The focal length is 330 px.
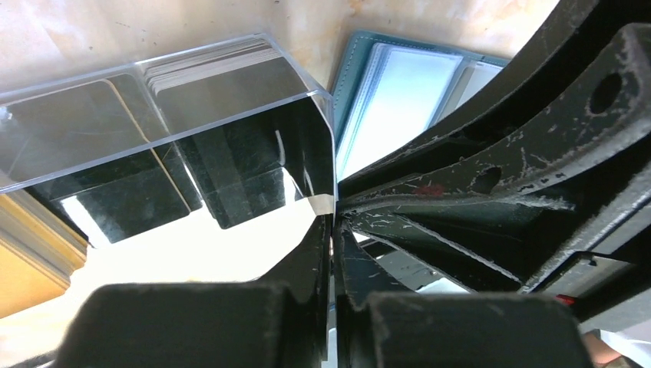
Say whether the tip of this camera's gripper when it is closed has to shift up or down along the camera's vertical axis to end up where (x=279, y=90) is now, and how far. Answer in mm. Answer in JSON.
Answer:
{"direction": "up", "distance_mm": 55}

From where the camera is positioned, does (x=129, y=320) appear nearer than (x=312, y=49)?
Yes

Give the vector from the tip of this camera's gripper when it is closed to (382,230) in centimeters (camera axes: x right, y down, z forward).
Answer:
(2.1, 0.0, -1.2)

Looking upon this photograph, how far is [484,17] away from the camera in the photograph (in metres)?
0.20

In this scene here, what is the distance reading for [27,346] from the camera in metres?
0.22

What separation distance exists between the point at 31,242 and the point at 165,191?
0.194ft

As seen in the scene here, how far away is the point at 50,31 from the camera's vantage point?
119mm

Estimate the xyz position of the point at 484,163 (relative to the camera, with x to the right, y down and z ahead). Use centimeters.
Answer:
(4.3, -0.6, 9.3)

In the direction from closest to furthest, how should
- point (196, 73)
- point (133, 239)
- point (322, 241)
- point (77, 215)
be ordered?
point (322, 241) < point (196, 73) < point (77, 215) < point (133, 239)

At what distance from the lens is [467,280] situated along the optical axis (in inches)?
5.05

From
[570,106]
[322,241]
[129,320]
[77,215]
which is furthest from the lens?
[77,215]

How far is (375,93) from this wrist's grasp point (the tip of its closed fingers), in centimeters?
8.4

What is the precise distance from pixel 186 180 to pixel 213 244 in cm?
6.8

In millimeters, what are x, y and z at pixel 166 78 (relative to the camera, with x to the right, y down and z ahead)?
(-66, -42, 132)

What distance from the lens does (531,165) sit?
7.7cm

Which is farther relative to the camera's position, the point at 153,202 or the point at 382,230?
the point at 153,202

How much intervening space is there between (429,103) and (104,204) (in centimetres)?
19.6

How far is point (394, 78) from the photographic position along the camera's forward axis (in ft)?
0.61

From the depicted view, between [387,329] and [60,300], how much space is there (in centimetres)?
24.8

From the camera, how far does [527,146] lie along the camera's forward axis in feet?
0.26

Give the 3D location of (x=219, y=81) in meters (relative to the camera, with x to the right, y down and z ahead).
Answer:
(-0.044, -0.040, 0.129)

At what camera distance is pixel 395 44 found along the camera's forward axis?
0.18 meters

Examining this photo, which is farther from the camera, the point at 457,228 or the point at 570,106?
the point at 457,228

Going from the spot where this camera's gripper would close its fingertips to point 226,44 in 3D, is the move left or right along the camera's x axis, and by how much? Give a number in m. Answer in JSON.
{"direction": "left", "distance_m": 0.046}

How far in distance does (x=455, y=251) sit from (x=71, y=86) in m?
0.17

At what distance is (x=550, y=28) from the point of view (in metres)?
0.09

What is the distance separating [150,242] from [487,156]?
0.20 metres
